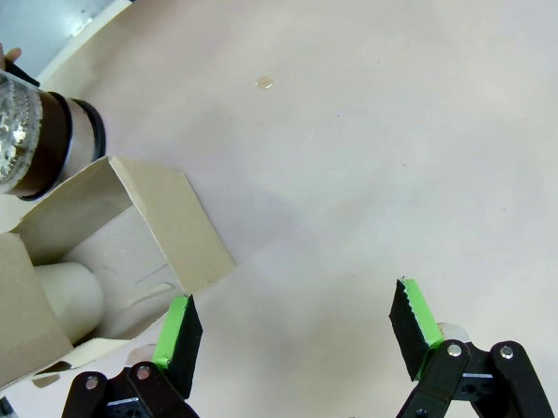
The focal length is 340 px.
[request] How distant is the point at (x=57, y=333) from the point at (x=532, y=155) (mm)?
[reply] 361 mm or so.
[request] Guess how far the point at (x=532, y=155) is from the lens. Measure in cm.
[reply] About 21.5 cm from the camera.
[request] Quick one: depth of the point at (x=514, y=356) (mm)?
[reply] It's about 78 mm away.
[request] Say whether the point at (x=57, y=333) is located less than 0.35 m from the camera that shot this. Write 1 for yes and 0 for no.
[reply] 1
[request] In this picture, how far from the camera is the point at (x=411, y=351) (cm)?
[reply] Maybe 10.6 cm.
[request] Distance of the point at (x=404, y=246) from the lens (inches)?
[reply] The camera is 9.0 in from the point at (x=404, y=246).
